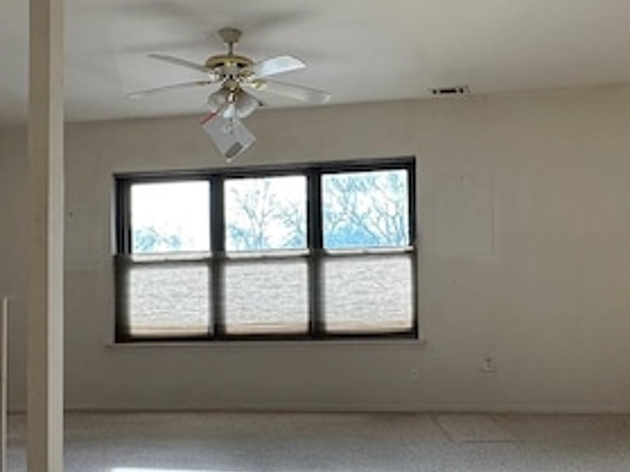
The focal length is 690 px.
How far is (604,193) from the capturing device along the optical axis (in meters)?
5.29

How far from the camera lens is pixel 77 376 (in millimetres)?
6398

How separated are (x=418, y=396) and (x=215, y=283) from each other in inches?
80.0

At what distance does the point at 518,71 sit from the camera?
5121mm

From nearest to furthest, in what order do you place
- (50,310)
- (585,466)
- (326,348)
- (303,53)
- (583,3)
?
(50,310) → (585,466) → (583,3) → (303,53) → (326,348)

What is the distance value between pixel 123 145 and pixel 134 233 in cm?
79

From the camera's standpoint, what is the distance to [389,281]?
577 cm

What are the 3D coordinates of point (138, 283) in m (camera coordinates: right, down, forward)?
(-1.53, 0.44, 6.39)

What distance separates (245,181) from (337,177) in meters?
0.85

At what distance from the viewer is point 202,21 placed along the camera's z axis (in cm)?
441

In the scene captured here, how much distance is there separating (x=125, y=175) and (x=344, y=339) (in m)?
2.52

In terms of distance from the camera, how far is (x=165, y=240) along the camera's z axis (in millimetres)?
6413

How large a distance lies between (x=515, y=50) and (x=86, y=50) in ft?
9.49

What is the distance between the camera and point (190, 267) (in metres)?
6.27

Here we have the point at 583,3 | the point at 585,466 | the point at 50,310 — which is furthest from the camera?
the point at 583,3

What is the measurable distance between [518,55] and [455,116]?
0.99m

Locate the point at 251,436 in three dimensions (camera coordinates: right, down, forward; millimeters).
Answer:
(-398, 1341, 4580)

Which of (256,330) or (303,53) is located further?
(256,330)

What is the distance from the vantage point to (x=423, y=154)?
18.9ft

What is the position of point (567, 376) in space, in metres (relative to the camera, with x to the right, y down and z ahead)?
(2.03, 1.12, 5.22)

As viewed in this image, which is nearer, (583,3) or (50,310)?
(50,310)

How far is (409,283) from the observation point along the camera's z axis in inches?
225

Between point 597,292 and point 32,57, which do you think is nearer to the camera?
point 32,57
